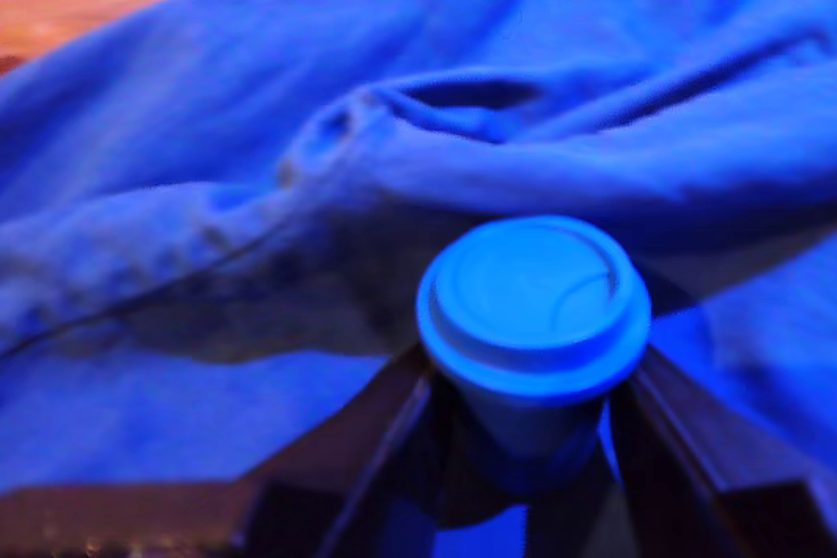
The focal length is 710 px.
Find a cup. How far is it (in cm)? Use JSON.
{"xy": [534, 307], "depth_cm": 9.6}
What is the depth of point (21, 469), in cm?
11.5
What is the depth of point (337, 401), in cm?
13.4
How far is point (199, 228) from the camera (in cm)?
11.7
